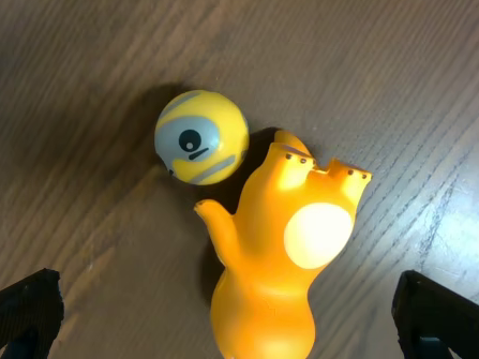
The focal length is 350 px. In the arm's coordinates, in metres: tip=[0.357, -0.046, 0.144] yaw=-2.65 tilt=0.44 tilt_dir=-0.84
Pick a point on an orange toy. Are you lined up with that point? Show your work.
Orange toy: pixel (278, 241)
Spot straight below the gripper: (240, 221)
Offset right in the picture: about 0.021 m
Offset up in the picture: about -0.008 m
Picture right, in the arm's axes = (cos(yaw), sin(yaw)) = (cos(-2.65), sin(-2.65)) = (-0.882, -0.472)
Picture up, in the arm's axes = (-sin(yaw), cos(yaw)) = (0.472, -0.882)
Move = offset right * picture right + offset up * picture up = 0.021 * (-0.882, -0.472) + (-0.008) * (0.472, -0.882) = (-0.022, -0.003) m
New position = tip + move = (0.357, -0.046) + (-0.022, -0.003) = (0.335, -0.049) m
Distance to move = sqrt((-0.022)^2 + (-0.003)^2) = 0.022 m
Lined up (within 0.02 m)? 0.022 >= 0.02, so no
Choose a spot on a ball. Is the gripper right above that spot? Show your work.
Ball: pixel (201, 128)
Spot straight below the gripper: (240, 221)
Offset right in the picture: about -0.022 m
Offset up in the picture: about 0.053 m
Picture right, in the arm's axes = (cos(yaw), sin(yaw)) = (cos(-2.65), sin(-2.65)) = (-0.882, -0.472)
Picture up, in the arm's axes = (-sin(yaw), cos(yaw)) = (0.472, -0.882)
Move = offset right * picture right + offset up * picture up = -0.022 * (-0.882, -0.472) + 0.053 * (0.472, -0.882) = (0.044, -0.036) m
New position = tip + move = (0.357, -0.046) + (0.044, -0.036) = (0.401, -0.082) m
Distance to move = sqrt(0.044^2 + (-0.036)^2) = 0.057 m
Lined up (within 0.02 m)? 0.057 >= 0.02, so no
